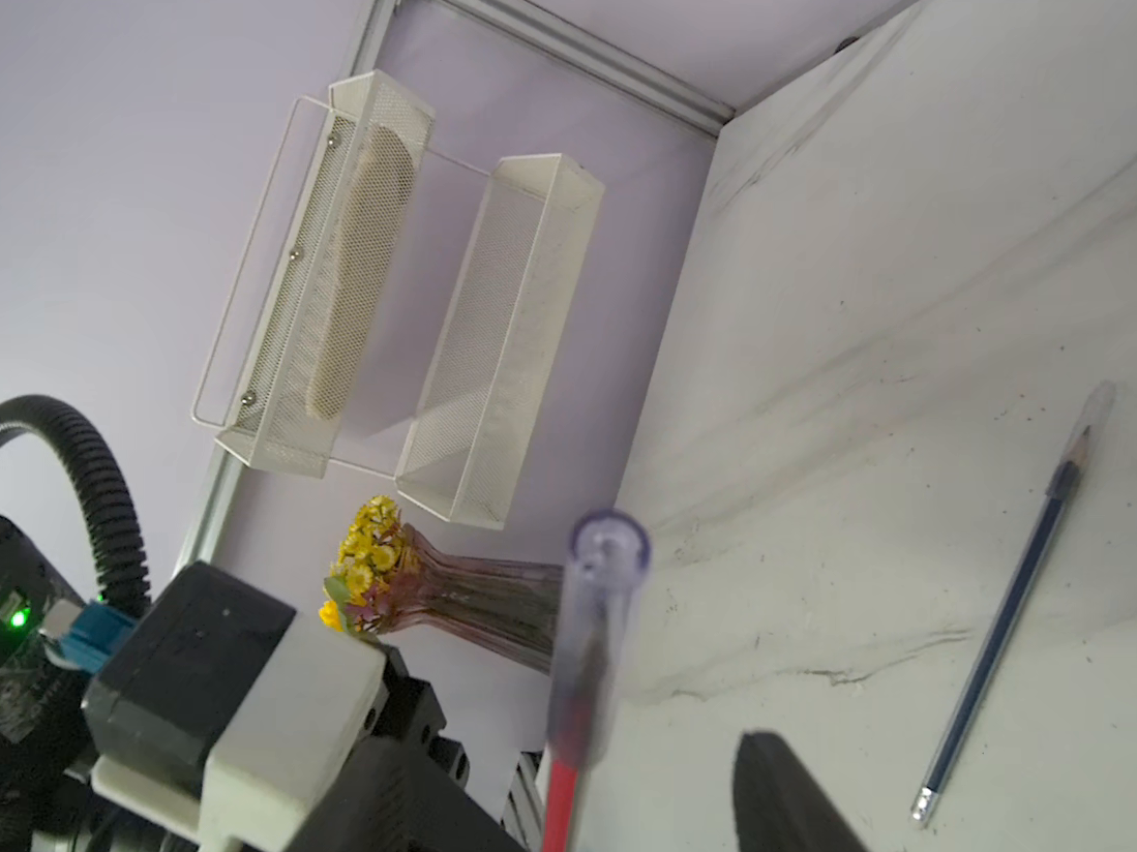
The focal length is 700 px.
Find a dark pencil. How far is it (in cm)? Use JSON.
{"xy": [1074, 462], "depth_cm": 29.9}
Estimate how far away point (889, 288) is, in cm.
45.2
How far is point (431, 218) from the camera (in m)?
0.738
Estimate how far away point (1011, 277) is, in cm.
36.5
